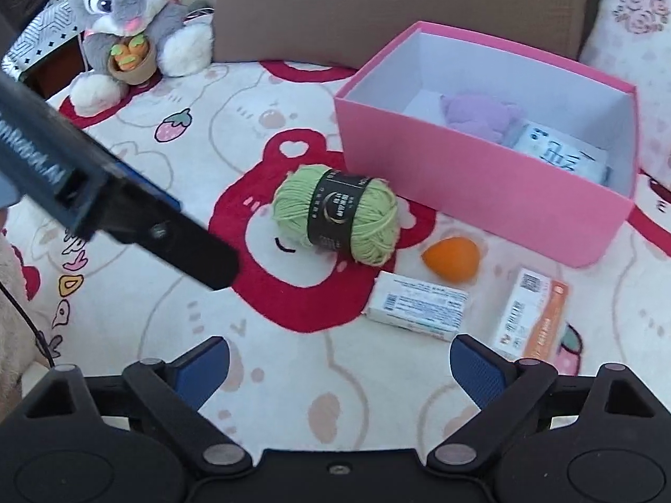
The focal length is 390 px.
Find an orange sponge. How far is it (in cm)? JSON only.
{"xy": [454, 257], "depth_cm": 33.3}
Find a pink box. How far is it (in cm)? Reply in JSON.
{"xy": [396, 136], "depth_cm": 34.1}
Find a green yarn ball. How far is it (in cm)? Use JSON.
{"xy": [376, 229], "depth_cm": 32.6}
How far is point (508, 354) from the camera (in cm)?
27.5
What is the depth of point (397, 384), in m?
0.30
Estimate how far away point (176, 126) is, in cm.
55.3
